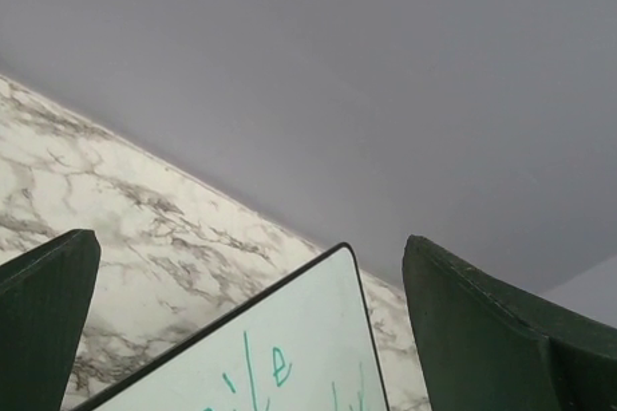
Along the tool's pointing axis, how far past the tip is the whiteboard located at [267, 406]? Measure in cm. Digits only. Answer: 4.5
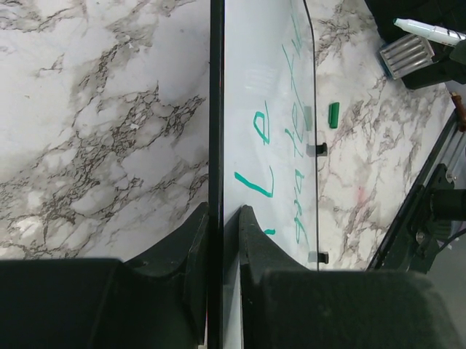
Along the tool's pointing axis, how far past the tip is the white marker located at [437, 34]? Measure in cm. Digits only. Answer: 14.5
